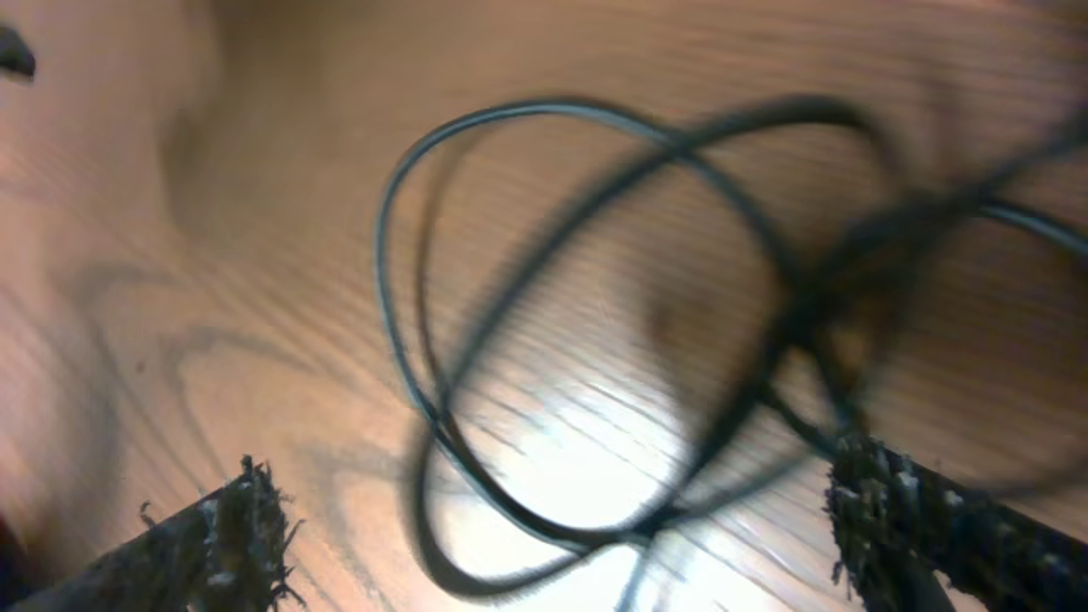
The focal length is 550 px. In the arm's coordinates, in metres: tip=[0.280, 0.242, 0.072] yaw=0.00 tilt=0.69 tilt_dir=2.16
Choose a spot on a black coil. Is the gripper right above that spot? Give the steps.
Black coil: at (874, 260)
Spot straight below the gripper: (650, 450)
Offset right in the picture ~ 0.063 m
Offset up in the picture ~ 0.054 m
Picture right, in the arm's axes = (cos(yaw), sin(yaw)) = (cos(0.00), sin(0.00)) = (1.000, 0.000)
Picture up, in the arm's axes = (-sin(yaw), cos(yaw)) = (0.000, 1.000)
Move = offset right * picture right + offset up * picture up = 0.063 * (1.000, 0.000) + 0.054 * (0.000, 1.000) = (0.063, 0.054) m
New position = tip + move = (0.280, 0.242) + (0.063, 0.054) = (0.343, 0.296) m
Distance to move = sqrt(0.063**2 + 0.054**2) = 0.083 m
Lined up (within 0.02 m)? 0.083 >= 0.02, so no
